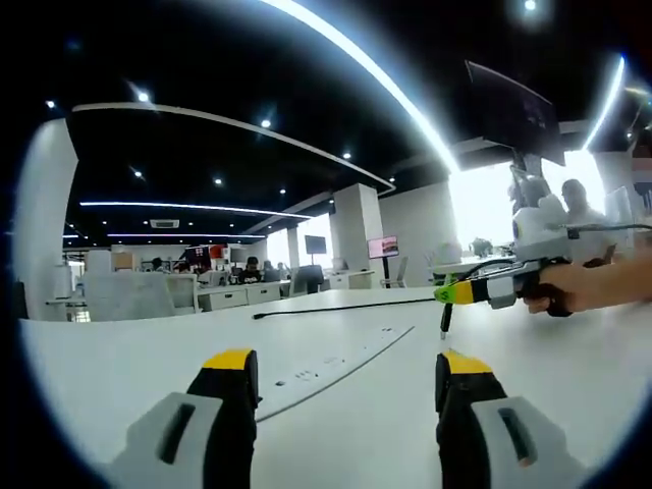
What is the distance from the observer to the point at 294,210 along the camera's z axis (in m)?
5.903

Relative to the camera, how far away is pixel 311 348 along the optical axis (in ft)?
0.924

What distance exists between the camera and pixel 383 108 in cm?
242.0

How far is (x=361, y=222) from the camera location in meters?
4.297

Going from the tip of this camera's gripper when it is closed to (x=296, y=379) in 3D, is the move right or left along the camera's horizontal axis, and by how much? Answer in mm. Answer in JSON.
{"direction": "left", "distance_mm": 44}

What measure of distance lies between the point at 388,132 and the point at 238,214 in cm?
435.4

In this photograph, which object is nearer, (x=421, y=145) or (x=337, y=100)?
(x=337, y=100)

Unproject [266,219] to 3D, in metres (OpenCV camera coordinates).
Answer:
(-2.199, -0.898, 6.004)

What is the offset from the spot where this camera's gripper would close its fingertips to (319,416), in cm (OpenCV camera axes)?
(-1.4, 7.8, 0.5)

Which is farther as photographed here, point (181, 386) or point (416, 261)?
point (416, 261)

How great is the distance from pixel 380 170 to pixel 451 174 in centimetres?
175.0

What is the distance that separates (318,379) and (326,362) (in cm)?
4.3

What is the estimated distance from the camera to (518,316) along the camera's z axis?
0.248 metres

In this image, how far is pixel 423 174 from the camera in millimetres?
4447

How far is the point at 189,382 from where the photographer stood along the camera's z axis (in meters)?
0.158

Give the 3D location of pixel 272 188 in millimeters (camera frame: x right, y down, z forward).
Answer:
(-1543, -1370, 4515)

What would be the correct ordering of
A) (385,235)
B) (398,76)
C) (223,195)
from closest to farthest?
(398,76)
(223,195)
(385,235)

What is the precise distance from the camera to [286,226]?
21.136 ft

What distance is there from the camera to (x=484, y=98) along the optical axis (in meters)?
1.925

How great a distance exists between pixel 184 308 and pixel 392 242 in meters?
3.420

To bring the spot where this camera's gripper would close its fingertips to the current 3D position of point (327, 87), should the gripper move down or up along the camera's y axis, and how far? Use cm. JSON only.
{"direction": "up", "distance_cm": 195.3}

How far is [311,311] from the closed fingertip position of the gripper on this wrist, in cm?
46.0

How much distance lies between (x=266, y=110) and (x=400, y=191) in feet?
12.990

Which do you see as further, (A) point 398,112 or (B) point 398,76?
(A) point 398,112

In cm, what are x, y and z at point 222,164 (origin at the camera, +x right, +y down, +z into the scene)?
(-209.2, -150.7, 315.3)

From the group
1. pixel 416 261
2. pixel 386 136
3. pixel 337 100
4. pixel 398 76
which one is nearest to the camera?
pixel 398 76

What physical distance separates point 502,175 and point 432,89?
261.0 centimetres
